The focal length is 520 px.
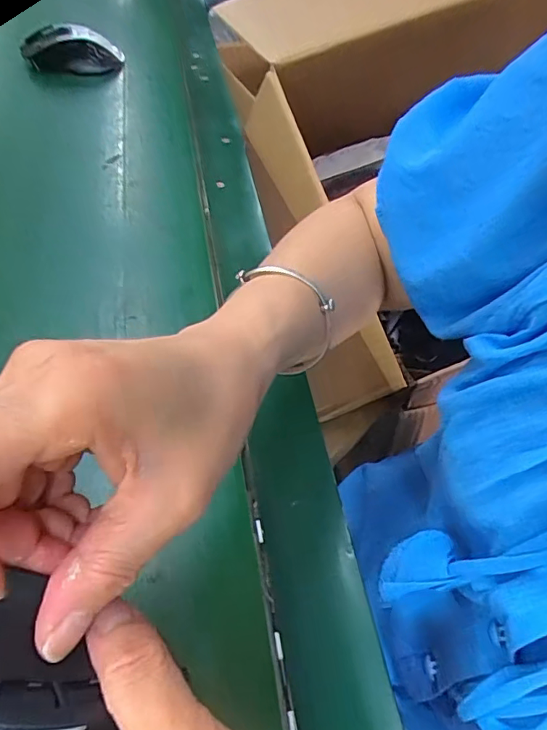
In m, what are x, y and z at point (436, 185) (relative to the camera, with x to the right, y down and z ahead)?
(0.079, -0.087, 0.253)

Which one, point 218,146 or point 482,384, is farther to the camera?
point 218,146

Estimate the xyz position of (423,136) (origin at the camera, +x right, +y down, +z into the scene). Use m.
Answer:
(0.077, -0.117, 0.266)

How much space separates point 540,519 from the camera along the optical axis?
197mm

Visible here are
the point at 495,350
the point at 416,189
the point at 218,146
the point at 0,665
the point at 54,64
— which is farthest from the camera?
the point at 54,64

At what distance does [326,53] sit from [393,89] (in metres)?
0.12

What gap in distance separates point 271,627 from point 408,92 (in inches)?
24.85

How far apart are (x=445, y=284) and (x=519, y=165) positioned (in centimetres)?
5.9

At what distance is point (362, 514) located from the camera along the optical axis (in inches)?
17.74

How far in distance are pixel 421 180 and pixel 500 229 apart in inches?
2.21

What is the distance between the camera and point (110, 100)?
0.59 metres

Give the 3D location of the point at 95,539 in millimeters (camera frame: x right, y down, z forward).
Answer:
(-52, 50, 151)

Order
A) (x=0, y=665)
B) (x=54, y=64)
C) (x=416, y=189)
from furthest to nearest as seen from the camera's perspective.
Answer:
(x=54, y=64) > (x=416, y=189) > (x=0, y=665)

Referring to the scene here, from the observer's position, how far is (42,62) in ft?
1.98

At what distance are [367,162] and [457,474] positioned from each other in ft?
1.75

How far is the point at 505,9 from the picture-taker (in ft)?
1.96

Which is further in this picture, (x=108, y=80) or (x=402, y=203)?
(x=108, y=80)

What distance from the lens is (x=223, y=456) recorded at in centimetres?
16.5

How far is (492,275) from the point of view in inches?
8.92

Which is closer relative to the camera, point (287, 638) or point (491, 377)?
point (491, 377)

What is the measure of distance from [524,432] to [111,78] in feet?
2.02

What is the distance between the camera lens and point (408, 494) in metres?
0.40

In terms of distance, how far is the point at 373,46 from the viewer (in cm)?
55.3
